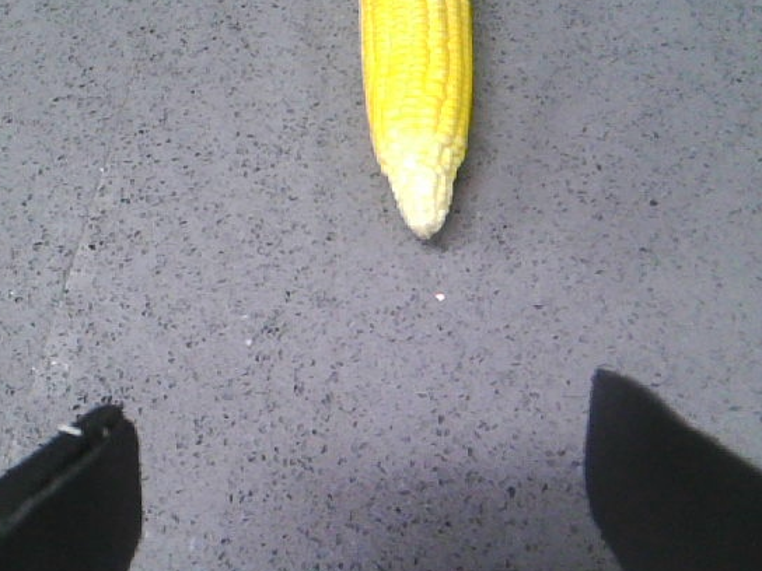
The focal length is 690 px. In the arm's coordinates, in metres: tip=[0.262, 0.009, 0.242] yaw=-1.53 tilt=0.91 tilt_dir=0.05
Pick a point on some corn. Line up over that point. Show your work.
Corn: pixel (418, 55)
Going straight down, the gripper lands at: (378, 565)
Error right in the image ≈ 0.021 m
Error up in the image ≈ 0.182 m
Image right, in the arm's axes = (cos(yaw), sin(yaw)) = (cos(-1.53), sin(-1.53)) = (0.041, -0.999)
Image up, in the arm's axes = (-sin(yaw), cos(yaw)) = (0.999, 0.041)
Move = error right × image right + error up × image up = 0.021 × (0.041, -0.999) + 0.182 × (0.999, 0.041) = (0.183, -0.014) m
New position = tip + move = (0.262, 0.009) + (0.183, -0.014) = (0.445, -0.005) m
Distance to move = √(0.183² + (-0.014)²) = 0.184 m
Lined up before the move (within 0.02 m)? 0.184 ≥ 0.02, so no
